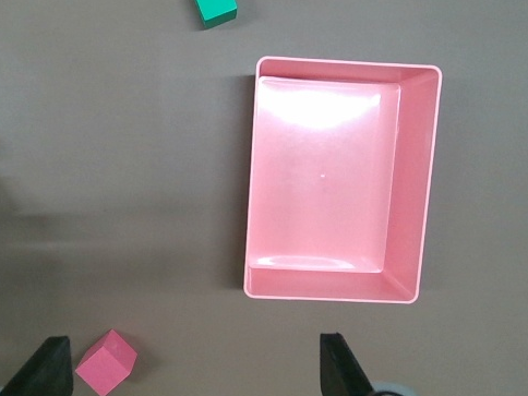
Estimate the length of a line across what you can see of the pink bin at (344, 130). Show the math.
Actual size ≈ 25.0 cm
Edge pixels: (251, 176), (429, 186)
Apparent size = √((429 − 251)² + (186 − 176)²) = 178 px
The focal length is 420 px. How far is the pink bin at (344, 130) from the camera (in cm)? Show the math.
Depth = focal length × actual size ÷ apparent size = 420 × 25.0 ÷ 178 = 59.0 cm
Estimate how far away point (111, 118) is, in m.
0.641
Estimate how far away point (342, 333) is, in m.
0.689
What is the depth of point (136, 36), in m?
0.626
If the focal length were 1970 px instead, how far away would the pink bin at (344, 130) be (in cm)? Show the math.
Depth = focal length × actual size ÷ apparent size = 1970 × 25.0 ÷ 178 = 276.7 cm
